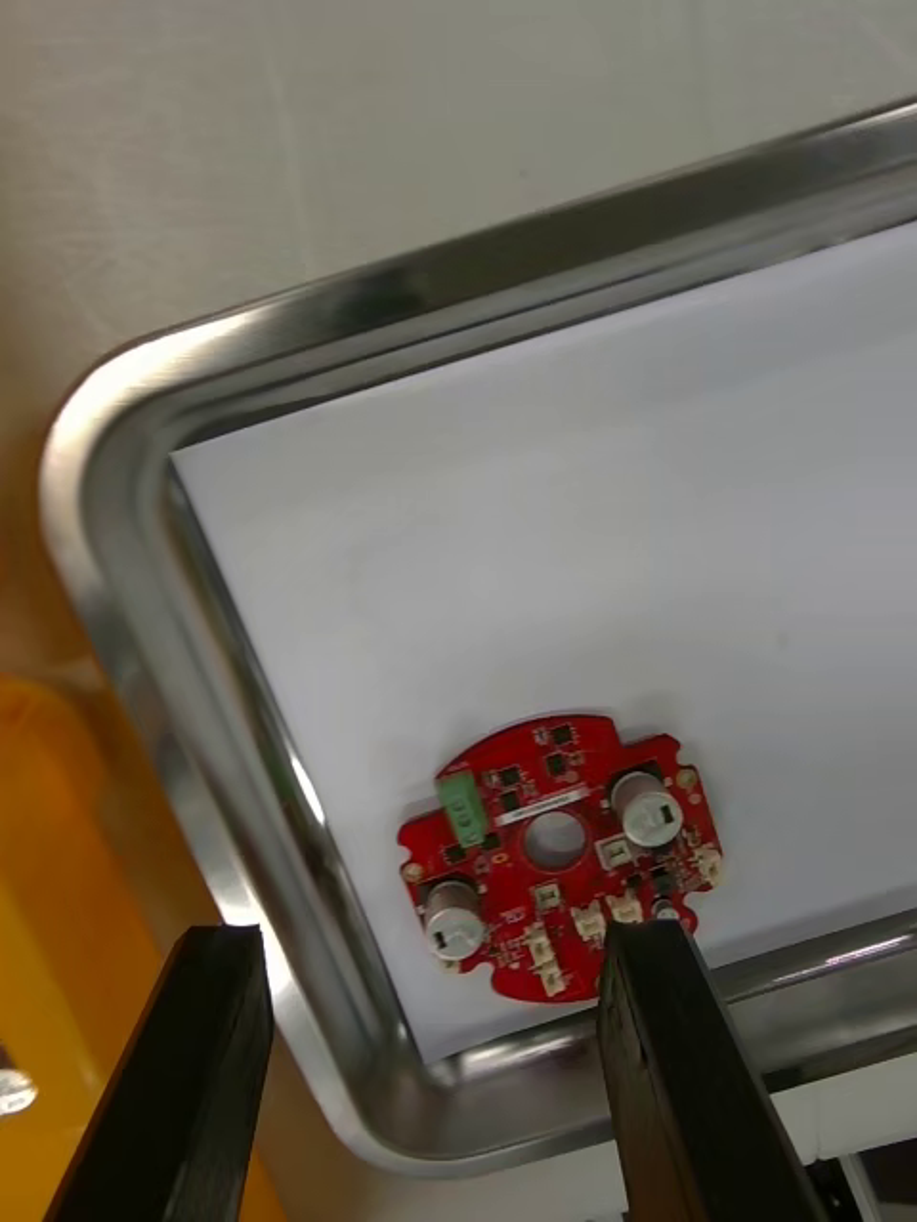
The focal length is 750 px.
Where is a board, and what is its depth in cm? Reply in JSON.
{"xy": [516, 783], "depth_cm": 21.6}
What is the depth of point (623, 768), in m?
0.215
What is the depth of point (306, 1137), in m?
0.259
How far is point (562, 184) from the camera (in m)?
0.172
